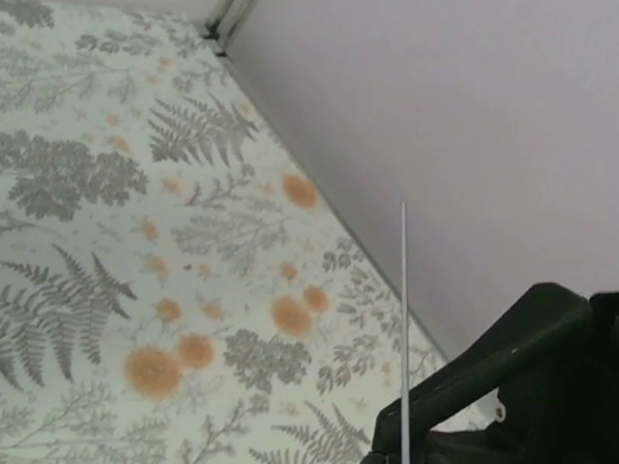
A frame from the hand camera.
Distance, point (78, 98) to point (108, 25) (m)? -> Around 0.129 m.
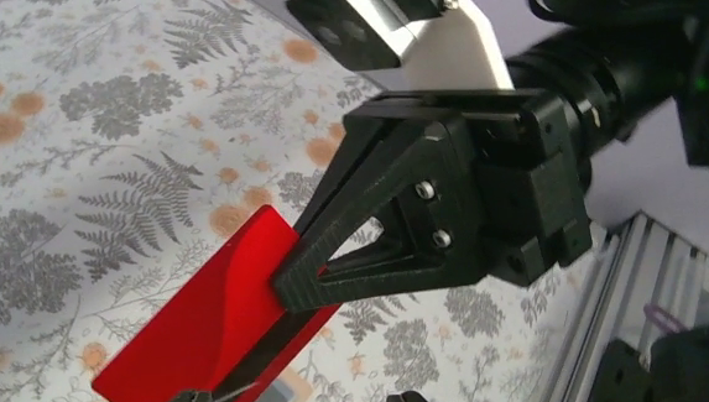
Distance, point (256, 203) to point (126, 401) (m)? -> Around 0.360 m.
